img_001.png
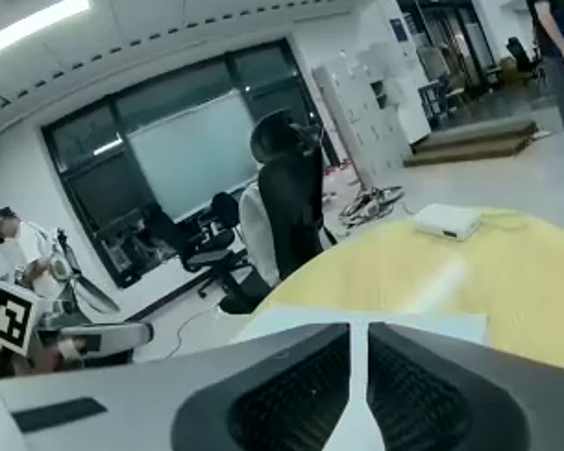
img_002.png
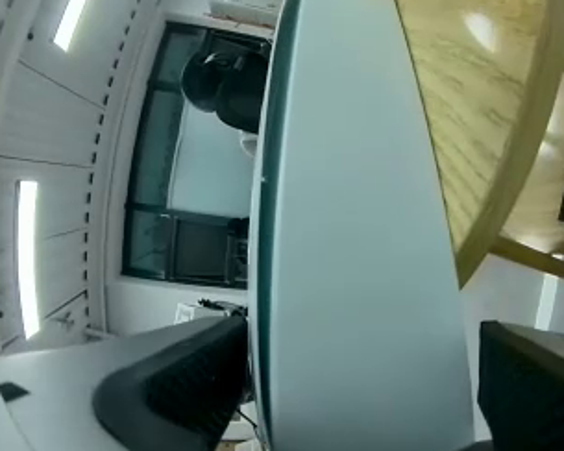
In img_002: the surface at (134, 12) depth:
3.28 m
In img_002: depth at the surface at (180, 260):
4.37 m
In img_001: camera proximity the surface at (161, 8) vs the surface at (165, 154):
The surface at (161, 8)
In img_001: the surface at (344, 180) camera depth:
4.17 m
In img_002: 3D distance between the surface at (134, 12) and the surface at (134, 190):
2.61 m
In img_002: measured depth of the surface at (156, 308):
4.17 m
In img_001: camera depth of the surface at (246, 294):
1.32 m
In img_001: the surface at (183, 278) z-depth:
3.79 m
